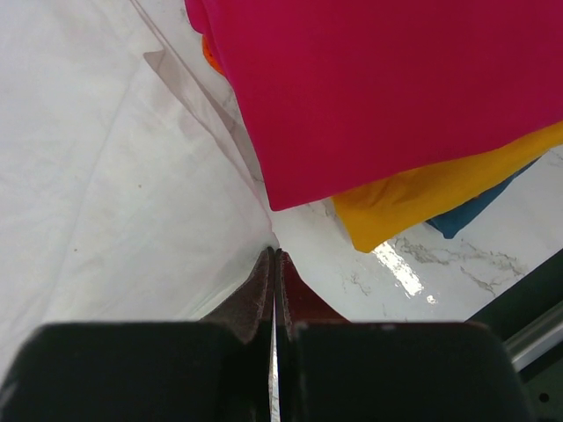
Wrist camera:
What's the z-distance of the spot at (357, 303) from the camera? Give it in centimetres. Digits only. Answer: 24.9
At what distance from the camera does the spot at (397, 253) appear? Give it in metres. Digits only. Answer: 0.245
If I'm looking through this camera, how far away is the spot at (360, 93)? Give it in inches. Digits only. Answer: 6.8
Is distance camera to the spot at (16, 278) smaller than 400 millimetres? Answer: yes
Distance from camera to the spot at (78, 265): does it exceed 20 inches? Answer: no
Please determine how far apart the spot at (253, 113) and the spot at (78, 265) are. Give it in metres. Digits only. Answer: 0.188
